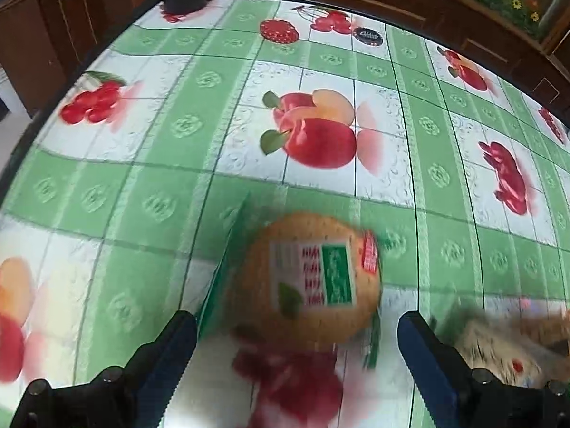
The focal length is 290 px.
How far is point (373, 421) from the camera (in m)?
0.139
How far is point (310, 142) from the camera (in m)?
0.203
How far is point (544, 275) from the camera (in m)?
0.201
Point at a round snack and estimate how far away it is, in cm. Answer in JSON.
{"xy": [308, 279], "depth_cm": 14.6}
